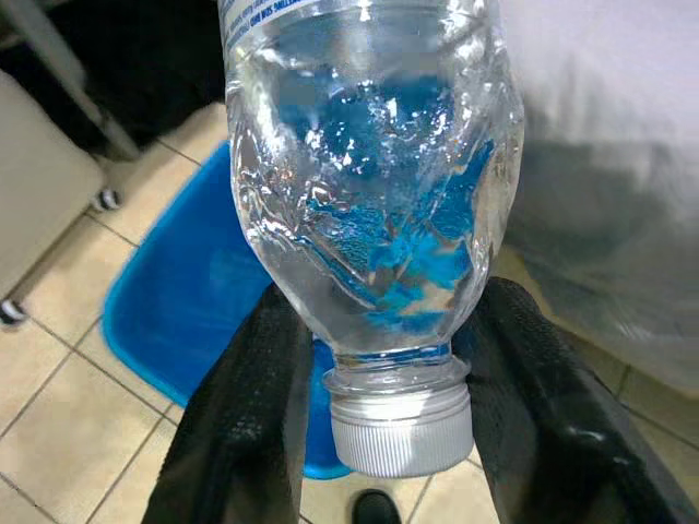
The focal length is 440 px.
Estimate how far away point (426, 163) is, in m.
0.07
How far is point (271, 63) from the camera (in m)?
0.08
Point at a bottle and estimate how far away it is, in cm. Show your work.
Location: (370, 187)
Edge pixels: (248, 243), (506, 224)
Size in pixels = sqrt((506 - 248)**2 + (243 - 224)**2) = 259 px
Physical size ~ 4.7 cm
Depth = focal length * physical size / size in pixels = 440 * 4.7 / 259 = 8.0 cm
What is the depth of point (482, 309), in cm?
8.1
